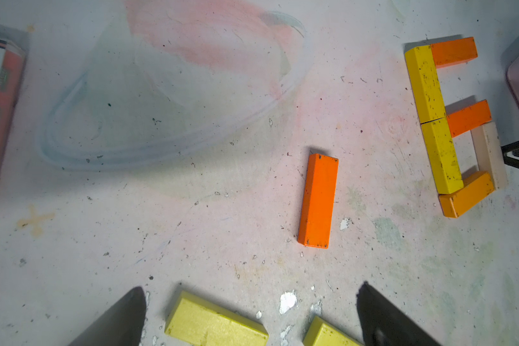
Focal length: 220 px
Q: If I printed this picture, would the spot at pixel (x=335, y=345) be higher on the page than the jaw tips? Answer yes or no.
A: No.
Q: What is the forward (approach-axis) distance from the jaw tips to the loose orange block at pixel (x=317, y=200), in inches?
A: Looks like 4.7 in.
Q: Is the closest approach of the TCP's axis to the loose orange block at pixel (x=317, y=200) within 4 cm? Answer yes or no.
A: no
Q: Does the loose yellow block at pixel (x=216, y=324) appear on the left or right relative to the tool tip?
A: Should be left.
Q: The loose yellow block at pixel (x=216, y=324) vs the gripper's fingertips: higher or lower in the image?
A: In the image, the loose yellow block at pixel (x=216, y=324) appears lower than the gripper's fingertips.
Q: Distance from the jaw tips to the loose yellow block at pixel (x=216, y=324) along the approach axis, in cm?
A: Looks like 4.8 cm.
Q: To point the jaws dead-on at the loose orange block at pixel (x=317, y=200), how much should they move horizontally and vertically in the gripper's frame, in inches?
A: It's 2.7 in right and 1.6 in down.
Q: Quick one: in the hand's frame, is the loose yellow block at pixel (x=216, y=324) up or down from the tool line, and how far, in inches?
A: Shift 4.4 in down.
